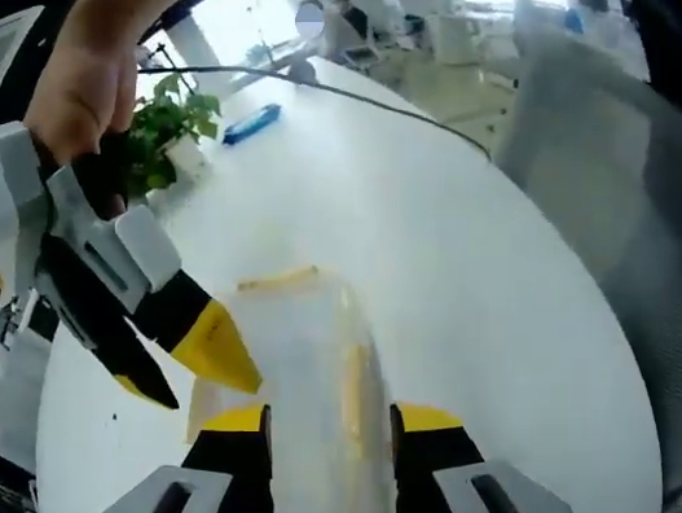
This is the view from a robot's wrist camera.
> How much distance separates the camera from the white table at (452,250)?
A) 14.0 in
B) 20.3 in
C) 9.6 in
C
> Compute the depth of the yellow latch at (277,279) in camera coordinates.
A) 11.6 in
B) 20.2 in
A
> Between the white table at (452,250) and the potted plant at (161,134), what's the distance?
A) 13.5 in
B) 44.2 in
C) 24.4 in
C
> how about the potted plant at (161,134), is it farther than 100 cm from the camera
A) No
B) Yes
A
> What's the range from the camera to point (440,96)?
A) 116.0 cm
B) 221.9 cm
B
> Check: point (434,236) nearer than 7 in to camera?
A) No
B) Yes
A
